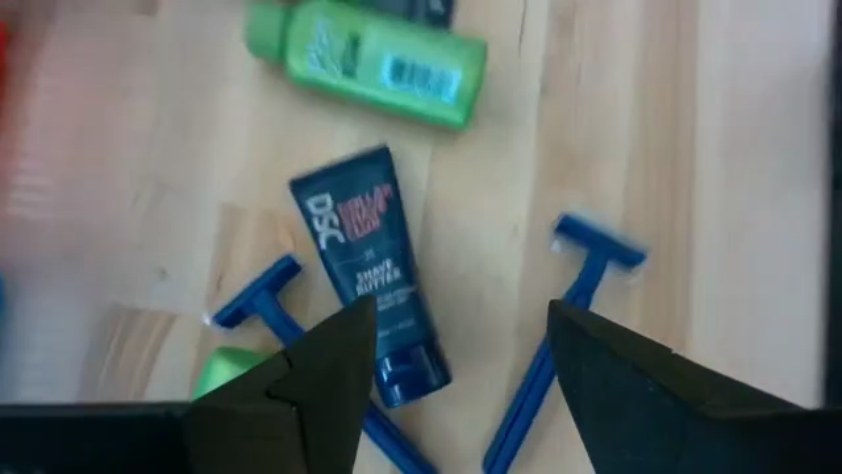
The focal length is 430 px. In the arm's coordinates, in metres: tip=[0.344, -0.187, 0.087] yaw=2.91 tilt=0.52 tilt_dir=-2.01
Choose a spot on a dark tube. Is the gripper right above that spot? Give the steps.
Dark tube: pixel (371, 283)
Where the gripper would land: (430, 312)
Error right in the image ~ -0.024 m
Error up in the image ~ 0.012 m
Image right, in the arm's axes = (cos(yaw), sin(yaw)) = (cos(2.91), sin(2.91)) = (-0.973, 0.230)
Image up, in the arm's axes = (-sin(yaw), cos(yaw)) = (-0.230, -0.973)
Move = error right * image right + error up * image up = -0.024 * (-0.973, 0.230) + 0.012 * (-0.230, -0.973) = (0.021, -0.017) m
Target = tip + move = (0.344, -0.187) + (0.021, -0.017) = (0.365, -0.204) m
Length of the move = sqrt(0.021**2 + (-0.017)**2) = 0.027 m
Lined up (within 0.02 m)? 0.027 >= 0.02, so no
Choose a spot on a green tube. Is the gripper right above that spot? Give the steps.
Green tube: pixel (369, 63)
Where the gripper would land: (430, 312)
Error right in the image ~ -0.027 m
Error up in the image ~ 0.096 m
Image right, in the arm's axes = (cos(yaw), sin(yaw)) = (cos(2.91), sin(2.91)) = (-0.973, 0.230)
Image up, in the arm's axes = (-sin(yaw), cos(yaw)) = (-0.230, -0.973)
Move = error right * image right + error up * image up = -0.027 * (-0.973, 0.230) + 0.096 * (-0.230, -0.973) = (0.004, -0.100) m
Target = tip + move = (0.344, -0.187) + (0.004, -0.100) = (0.348, -0.287) m
Length of the move = sqrt(0.004**2 + (-0.100)**2) = 0.100 m
Lined up (within 0.02 m)? 0.100 >= 0.02, so no
